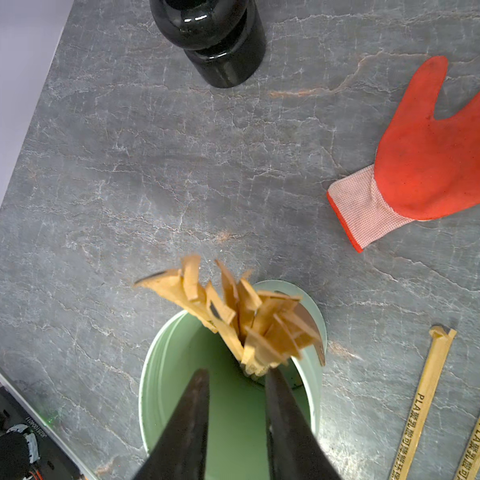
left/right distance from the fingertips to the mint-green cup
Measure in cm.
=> 3.7 centimeters to the left
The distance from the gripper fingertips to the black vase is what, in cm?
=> About 27.3 centimeters
